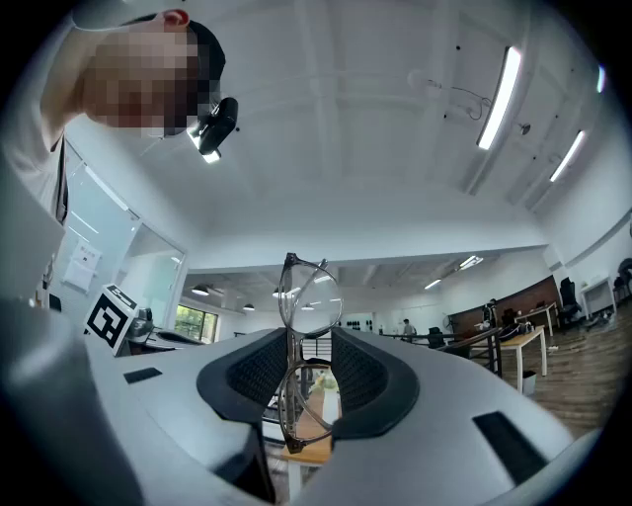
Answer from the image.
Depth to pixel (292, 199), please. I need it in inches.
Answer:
102.5
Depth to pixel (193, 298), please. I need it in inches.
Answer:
170.9
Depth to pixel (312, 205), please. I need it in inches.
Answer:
97.0
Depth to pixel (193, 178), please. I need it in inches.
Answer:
85.1
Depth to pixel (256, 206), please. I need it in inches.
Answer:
104.9
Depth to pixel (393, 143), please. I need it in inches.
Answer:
74.2
